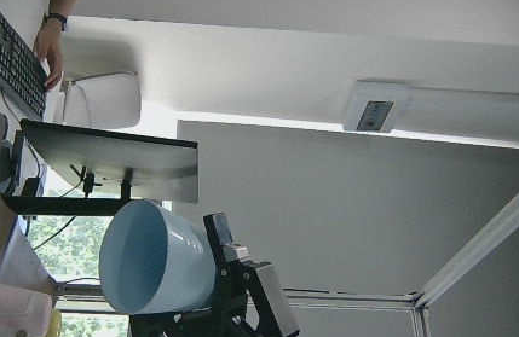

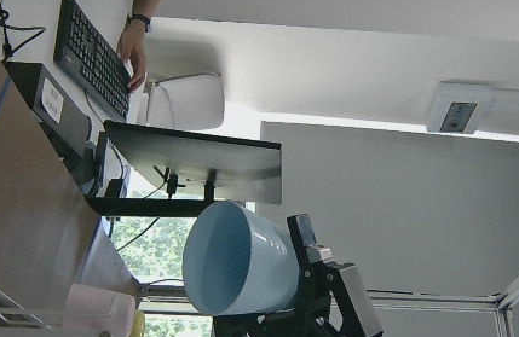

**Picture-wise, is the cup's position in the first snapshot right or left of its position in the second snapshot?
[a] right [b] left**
b

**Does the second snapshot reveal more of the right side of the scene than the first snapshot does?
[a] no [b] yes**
a

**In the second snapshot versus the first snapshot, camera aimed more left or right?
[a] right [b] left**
b

